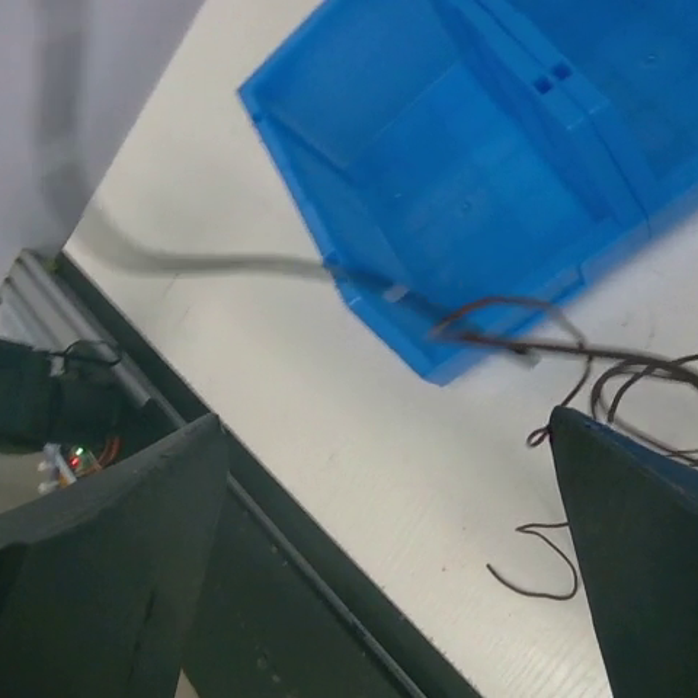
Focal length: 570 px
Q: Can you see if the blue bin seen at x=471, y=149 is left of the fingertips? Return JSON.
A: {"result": false}
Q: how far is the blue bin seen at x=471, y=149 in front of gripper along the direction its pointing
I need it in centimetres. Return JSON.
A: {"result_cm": 30.1}
